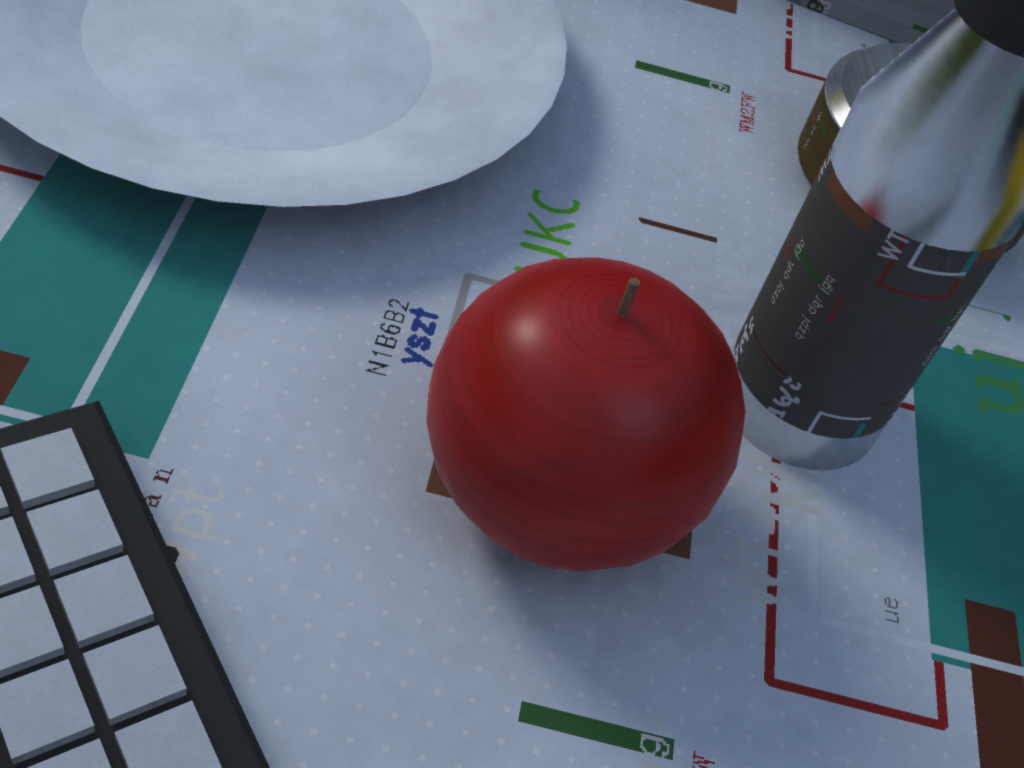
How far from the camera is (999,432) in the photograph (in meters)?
0.375

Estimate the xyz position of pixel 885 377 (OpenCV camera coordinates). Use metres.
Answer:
(0.097, -0.002, 0.321)

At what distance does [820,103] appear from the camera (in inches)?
16.70

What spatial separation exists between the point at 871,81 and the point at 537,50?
0.160 m

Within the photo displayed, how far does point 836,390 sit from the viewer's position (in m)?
0.325

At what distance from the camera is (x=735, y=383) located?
0.285m

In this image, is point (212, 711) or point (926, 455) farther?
point (926, 455)

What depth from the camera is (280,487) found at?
1.023 ft

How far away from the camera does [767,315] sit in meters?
0.331

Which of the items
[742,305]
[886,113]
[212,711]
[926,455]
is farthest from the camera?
[742,305]

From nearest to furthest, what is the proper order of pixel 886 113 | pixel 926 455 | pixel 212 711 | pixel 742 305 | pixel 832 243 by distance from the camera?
pixel 212 711 → pixel 886 113 → pixel 832 243 → pixel 926 455 → pixel 742 305

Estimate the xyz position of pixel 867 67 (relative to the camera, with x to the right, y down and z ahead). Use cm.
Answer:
(12.3, -10.9, 42.8)

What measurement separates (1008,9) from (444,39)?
9.03 inches

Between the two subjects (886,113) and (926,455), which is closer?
(886,113)

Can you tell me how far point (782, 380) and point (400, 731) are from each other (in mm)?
137

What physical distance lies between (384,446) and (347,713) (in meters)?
0.076

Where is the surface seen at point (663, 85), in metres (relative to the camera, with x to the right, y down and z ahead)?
(0.056, -0.110, 0.459)

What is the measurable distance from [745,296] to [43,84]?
0.738ft

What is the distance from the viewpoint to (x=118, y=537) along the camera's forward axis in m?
0.275

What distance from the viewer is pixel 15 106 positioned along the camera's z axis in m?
0.355

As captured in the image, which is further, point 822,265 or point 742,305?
point 742,305

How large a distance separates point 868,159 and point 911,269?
0.028 meters

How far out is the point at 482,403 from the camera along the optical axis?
27.2 cm
